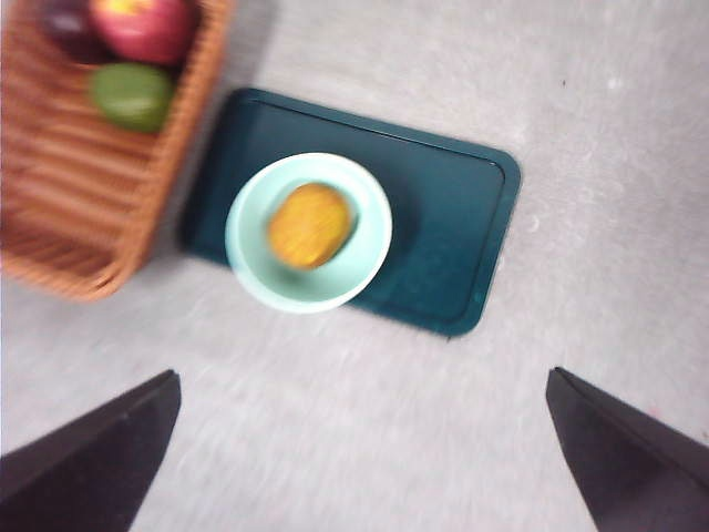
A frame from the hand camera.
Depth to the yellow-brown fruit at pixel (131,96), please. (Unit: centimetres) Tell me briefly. Around 40.2 cm.
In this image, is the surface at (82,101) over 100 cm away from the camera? nope
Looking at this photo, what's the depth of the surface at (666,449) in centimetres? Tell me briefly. Close to 8.3 cm.
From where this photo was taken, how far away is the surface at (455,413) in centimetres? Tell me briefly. Its depth is about 39.0 cm.
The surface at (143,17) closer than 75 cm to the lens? yep
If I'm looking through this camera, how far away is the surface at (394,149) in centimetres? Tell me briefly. Maybe 43.1 cm.
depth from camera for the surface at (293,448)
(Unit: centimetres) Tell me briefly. It's roughly 39.9 cm from the lens.
